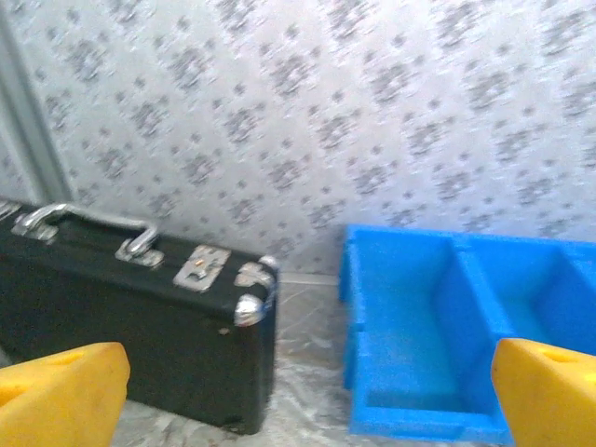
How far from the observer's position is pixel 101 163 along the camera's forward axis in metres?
0.488

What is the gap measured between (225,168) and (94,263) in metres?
0.248

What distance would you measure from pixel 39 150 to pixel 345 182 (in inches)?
15.52

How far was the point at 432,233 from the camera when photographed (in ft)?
1.632

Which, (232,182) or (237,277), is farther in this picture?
(232,182)

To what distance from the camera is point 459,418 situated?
0.356 m

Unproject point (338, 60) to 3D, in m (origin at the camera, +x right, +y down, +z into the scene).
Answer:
(0.040, -0.183, 0.408)

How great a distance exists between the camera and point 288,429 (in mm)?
391

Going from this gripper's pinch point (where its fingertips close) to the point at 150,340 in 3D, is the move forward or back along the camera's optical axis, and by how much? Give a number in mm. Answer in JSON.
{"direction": "forward", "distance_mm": 207}

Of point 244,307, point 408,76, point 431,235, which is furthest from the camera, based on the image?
point 431,235

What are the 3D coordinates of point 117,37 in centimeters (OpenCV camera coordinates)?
(-20.2, -20.4, 39.5)

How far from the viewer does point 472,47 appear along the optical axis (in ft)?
1.301

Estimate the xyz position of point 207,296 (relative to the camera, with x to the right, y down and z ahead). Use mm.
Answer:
(-67, 51, 255)

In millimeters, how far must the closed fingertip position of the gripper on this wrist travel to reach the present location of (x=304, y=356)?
393

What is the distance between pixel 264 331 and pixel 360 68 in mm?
305

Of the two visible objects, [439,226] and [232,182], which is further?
[439,226]

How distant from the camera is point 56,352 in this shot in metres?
0.365

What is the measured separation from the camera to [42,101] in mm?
437

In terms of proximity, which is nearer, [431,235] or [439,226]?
[431,235]

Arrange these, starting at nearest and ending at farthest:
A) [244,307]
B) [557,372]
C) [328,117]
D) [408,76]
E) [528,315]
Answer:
[557,372] → [244,307] → [408,76] → [328,117] → [528,315]

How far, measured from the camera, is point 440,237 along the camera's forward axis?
49.2 cm

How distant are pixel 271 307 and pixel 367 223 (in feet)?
0.962

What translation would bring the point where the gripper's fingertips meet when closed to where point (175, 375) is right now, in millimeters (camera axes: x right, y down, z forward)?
(-116, 102, 234)

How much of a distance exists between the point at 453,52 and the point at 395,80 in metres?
0.068

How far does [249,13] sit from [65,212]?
266 mm

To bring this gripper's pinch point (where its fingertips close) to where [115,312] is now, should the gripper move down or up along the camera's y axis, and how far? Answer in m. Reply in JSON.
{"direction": "down", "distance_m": 0.035}

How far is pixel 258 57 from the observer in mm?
406
